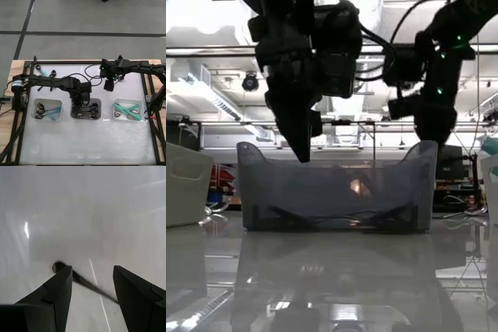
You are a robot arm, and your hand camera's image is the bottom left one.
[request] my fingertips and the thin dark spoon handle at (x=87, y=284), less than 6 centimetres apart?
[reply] No.
